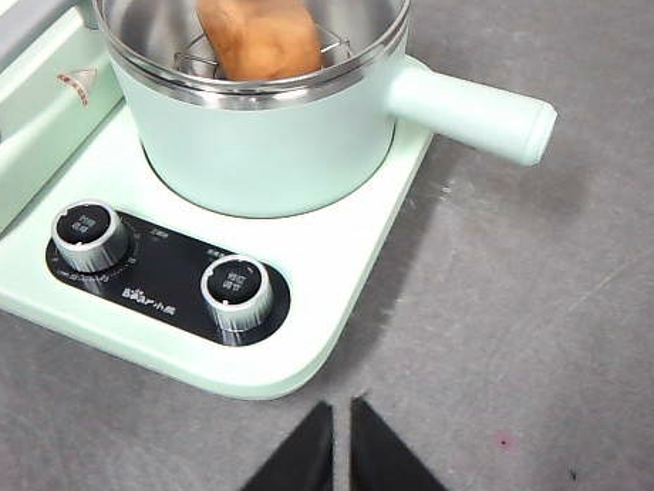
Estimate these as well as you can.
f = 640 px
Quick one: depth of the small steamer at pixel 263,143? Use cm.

30.6 centimetres

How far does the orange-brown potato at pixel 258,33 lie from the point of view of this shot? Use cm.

32.2 centimetres

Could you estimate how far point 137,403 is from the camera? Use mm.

351 millimetres

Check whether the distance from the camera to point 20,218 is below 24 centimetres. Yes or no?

no

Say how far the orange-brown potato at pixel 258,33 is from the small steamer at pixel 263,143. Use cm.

5.8 centimetres

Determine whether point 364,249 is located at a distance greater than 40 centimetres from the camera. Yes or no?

no

